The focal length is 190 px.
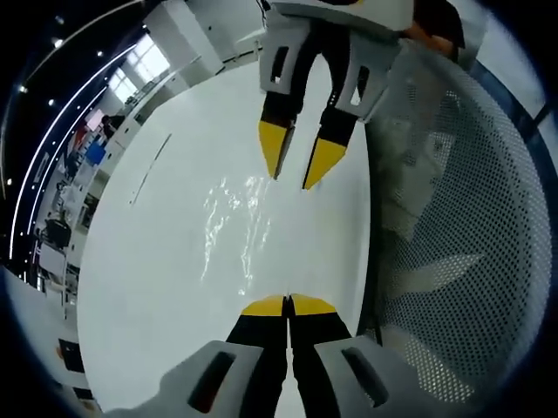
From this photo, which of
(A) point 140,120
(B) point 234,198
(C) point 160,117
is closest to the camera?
(B) point 234,198

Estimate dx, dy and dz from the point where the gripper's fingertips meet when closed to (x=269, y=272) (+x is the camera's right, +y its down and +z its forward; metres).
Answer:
(-0.015, 0.025, 0.096)

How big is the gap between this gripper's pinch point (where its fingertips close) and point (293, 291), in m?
0.09

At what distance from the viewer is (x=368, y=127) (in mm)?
272

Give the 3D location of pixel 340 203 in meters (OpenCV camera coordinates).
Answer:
(0.073, -0.010, 0.230)

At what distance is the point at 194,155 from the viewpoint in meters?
0.40

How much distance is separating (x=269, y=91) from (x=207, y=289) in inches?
10.07

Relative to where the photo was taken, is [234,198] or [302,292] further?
[234,198]

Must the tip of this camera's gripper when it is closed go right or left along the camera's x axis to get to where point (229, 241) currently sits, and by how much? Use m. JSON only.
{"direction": "left", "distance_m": 0.076}

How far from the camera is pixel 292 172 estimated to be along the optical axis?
27.6 centimetres

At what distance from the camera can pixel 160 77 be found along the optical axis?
100.16 inches

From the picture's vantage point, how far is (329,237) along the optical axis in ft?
0.71

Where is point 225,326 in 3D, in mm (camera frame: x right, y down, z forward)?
(-79, 154, 203)

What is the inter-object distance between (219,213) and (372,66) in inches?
11.02

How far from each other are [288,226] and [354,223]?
0.09 meters

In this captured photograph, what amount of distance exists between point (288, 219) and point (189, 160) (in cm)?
31.2

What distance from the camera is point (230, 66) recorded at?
2.94 metres

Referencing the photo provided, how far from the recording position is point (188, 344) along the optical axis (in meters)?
0.20

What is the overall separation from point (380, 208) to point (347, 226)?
0.05 meters

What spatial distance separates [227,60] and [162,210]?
4.79m

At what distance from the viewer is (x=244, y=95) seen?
0.47 meters

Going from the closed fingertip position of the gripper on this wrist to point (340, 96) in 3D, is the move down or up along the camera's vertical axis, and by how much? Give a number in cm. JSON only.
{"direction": "up", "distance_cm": 12.4}

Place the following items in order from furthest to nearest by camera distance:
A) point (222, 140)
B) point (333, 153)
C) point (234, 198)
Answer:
point (222, 140) → point (234, 198) → point (333, 153)

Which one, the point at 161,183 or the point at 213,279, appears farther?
the point at 161,183

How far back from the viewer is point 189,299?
9.28 inches

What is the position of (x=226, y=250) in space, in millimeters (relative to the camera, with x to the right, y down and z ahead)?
(-83, 57, 253)

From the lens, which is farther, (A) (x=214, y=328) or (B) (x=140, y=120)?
(B) (x=140, y=120)
